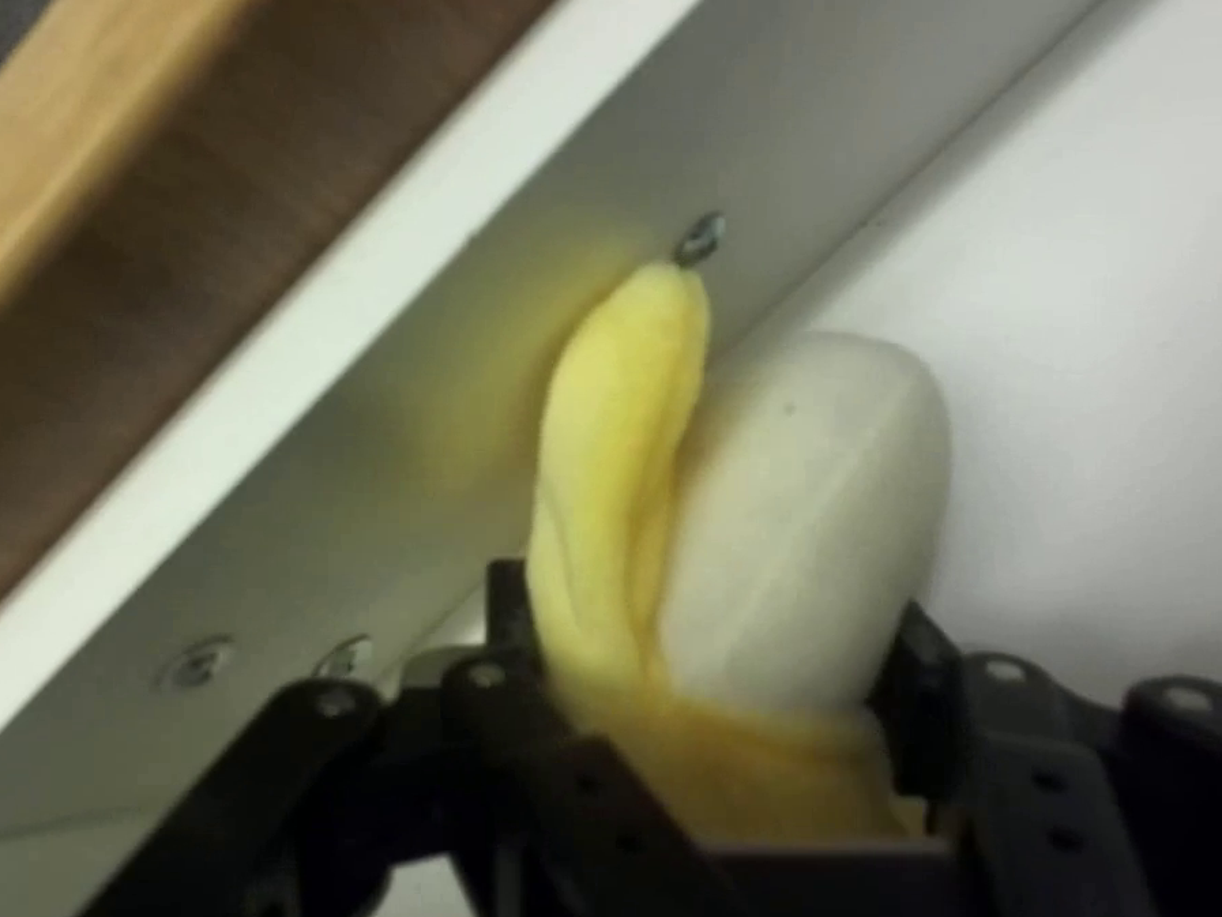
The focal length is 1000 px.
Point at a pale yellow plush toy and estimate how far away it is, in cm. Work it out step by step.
Position in the image: (743, 737)
Edges: (532, 534), (915, 579)
Size in the image = sqrt((915 - 532)**2 + (579 - 534)**2) = 386 px
Actual size ~ 5.4 cm
Distance = focal length * actual size / size in the image = 1000 * 5.4 / 386 = 14.0 cm
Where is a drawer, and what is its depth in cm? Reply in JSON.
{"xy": [992, 202], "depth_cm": 17.5}
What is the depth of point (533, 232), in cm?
11.3
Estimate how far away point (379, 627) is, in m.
0.178
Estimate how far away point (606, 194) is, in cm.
11.7
